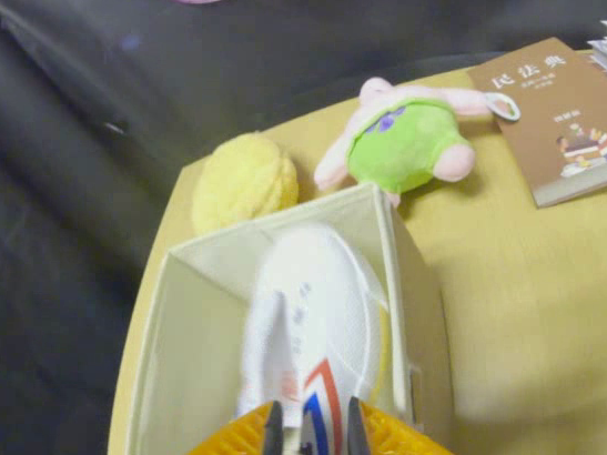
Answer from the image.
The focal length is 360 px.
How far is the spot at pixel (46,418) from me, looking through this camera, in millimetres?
485 mm.
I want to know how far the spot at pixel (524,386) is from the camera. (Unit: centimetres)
24.2 cm.
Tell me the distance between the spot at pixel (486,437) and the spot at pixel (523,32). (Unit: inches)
30.6 in.
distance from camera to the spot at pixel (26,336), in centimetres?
53.1 cm.
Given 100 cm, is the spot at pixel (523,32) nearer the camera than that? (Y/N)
Y.
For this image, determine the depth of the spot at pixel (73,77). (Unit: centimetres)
69.3 cm.
